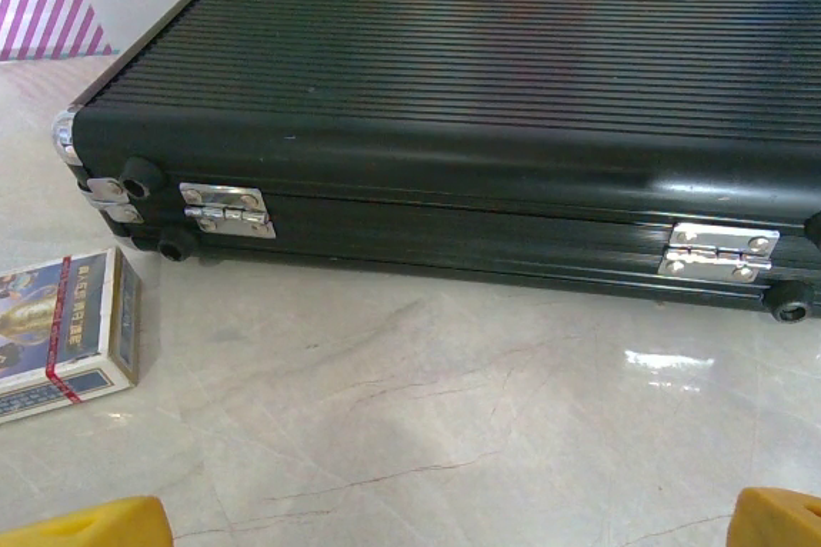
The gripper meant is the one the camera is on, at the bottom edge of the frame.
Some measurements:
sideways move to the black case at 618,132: 5.5 centimetres to the right
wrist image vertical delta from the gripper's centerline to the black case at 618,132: 4.6 centimetres up
